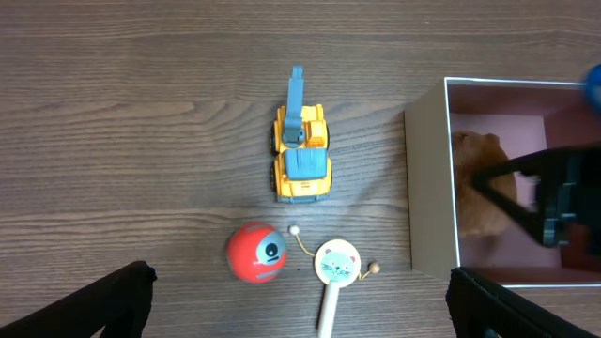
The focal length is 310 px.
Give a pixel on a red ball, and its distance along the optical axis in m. (255, 253), 0.28 m
